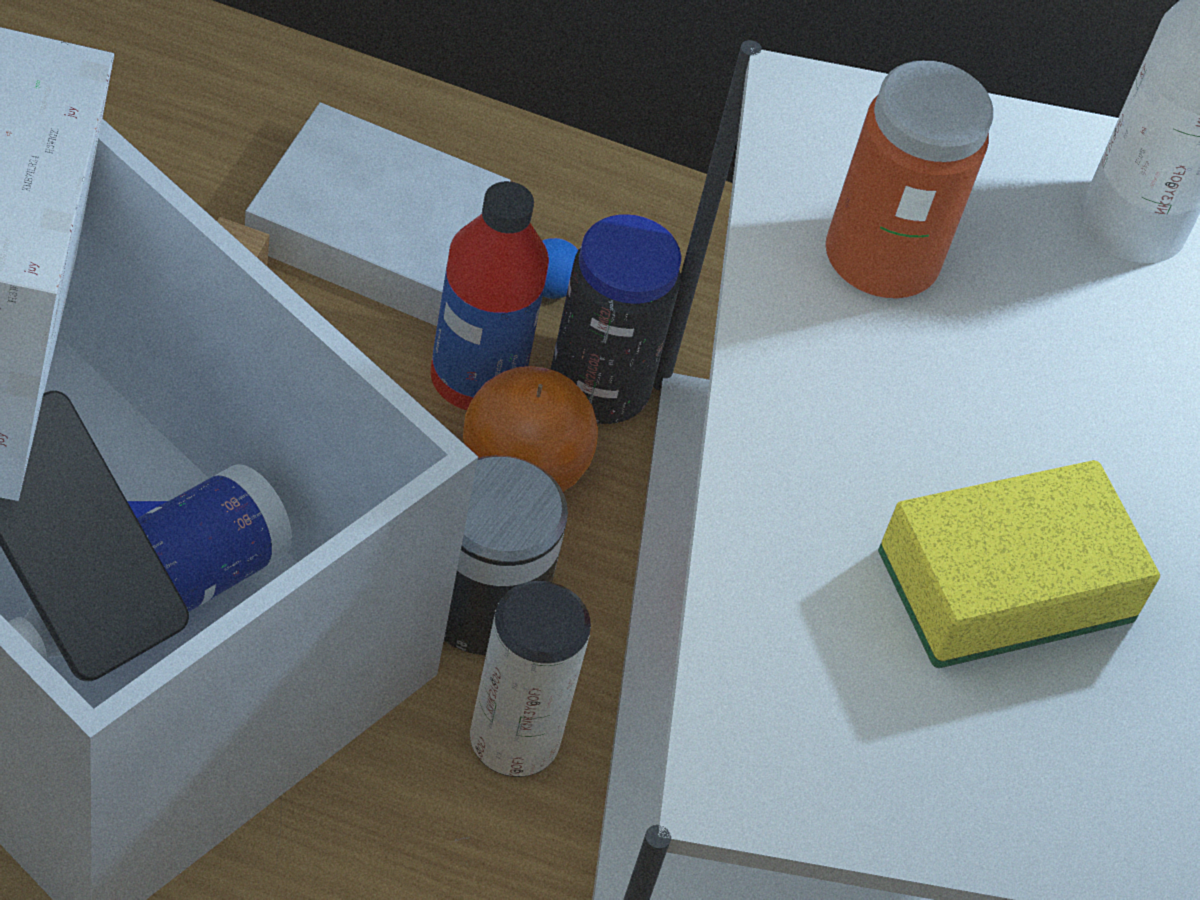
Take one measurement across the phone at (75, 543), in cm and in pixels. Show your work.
Real span ≈ 12.2 cm
Edge pixels: (28, 460), (138, 655)
Apparent span = sqrt((138 - 28)^2 + (655 - 460)^2) = 224 px
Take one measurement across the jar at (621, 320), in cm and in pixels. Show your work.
Real span ≈ 6.5 cm
Edge pixels: (564, 306), (666, 331)
Apparent span = sqrt((666 - 564)^2 + (331 - 306)^2) = 105 px
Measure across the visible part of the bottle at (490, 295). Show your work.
Real span ≈ 6.0 cm
Edge pixels: (443, 288), (540, 304)
Apparent span = sqrt((540 - 443)^2 + (304 - 288)^2) = 98 px
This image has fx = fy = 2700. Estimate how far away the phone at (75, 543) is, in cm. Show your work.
Distance from the camera = focal length * real span / apparent span = 2700 * 12.2 / 224 = 147.1 cm
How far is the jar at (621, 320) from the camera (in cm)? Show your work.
Distance from the camera = focal length * real span / apparent span = 2700 * 6.5 / 105 = 167.1 cm
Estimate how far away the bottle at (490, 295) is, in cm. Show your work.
Distance from the camera = focal length * real span / apparent span = 2700 * 6.0 / 98 = 165.3 cm
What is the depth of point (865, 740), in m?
1.249
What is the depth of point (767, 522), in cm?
131.5
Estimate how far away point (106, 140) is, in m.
1.515
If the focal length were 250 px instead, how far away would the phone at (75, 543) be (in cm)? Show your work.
Distance from the camera = focal length * real span / apparent span = 250 * 12.2 / 224 = 13.6 cm
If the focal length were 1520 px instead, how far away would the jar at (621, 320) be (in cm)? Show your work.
Distance from the camera = focal length * real span / apparent span = 1520 * 6.5 / 105 = 94.1 cm
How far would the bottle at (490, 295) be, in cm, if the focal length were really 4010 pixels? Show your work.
Distance from the camera = focal length * real span / apparent span = 4010 * 6.0 / 98 = 245.5 cm
